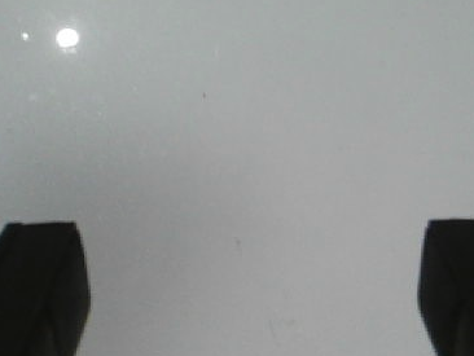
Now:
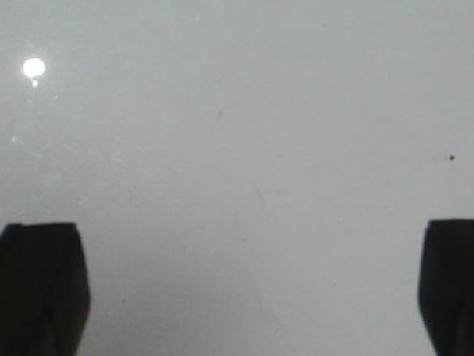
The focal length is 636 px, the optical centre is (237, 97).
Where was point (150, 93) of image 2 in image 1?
[171, 223]
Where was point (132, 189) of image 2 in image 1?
[152, 323]
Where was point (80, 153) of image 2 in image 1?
[107, 285]
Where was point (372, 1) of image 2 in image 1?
[383, 124]
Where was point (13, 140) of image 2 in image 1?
hidden
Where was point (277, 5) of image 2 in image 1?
[292, 128]
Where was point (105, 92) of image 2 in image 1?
[130, 222]
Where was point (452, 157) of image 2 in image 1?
hidden
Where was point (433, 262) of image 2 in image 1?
on the gripper
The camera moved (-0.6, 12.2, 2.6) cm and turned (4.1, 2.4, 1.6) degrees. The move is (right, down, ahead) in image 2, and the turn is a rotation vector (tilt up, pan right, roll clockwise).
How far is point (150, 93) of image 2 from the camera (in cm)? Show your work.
Match in image 1: (171, 223)
Lens distortion: small
With the camera's turn undone = (171, 223) rotated by (-4.1, -2.4, -1.6) degrees = (147, 274)
Parallax in y = 274 - 93 = 181 px
Pixels from centre = 274 - 97 = 177 px
Depth = (focal length * move down - pixels from centre * move ahead) / parallax = (636 * 12.2 - 177 * 2.6) / 181 = (7759.2 - 460.2) / 181 = 7299 / 181 = 40.3 cm
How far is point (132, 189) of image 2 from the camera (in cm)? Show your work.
Match in image 1: (152, 323)
Lens distortion: small
With the camera's turn undone = (152, 323) rotated by (-4.1, -2.4, -1.6) degrees = (129, 380)
Parallax in y = 380 - 189 = 191 px
Pixels from centre = 380 - 97 = 283 px
Depth = (focal length * move down - pixels from centre * move ahead) / parallax = (636 * 12.2 - 283 * 2.6) / 191 = (7759.2 - 735.8) / 191 = 7023.4 / 191 = 36.8 cm
